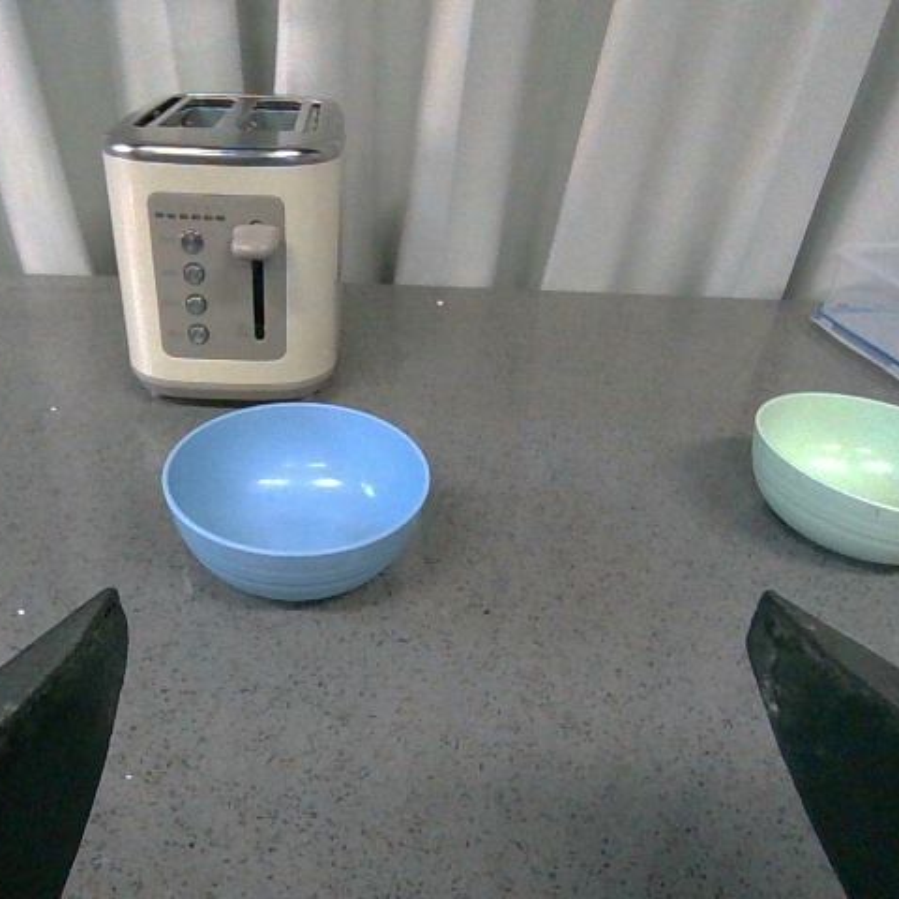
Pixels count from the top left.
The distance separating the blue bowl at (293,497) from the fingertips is 33.6 centimetres.
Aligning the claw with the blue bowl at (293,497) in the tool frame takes 4.8 centimetres to the left and 16.6 centimetres down.
